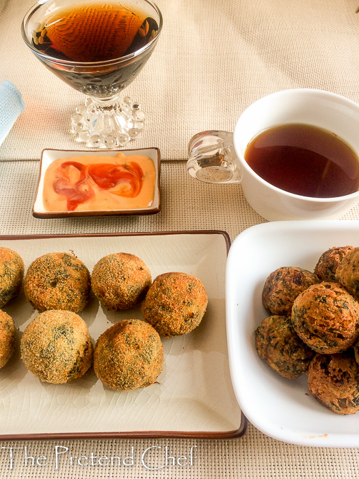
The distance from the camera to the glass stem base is 45.7 cm.
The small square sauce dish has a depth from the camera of 41.1 cm.
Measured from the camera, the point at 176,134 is 45.9 cm away.
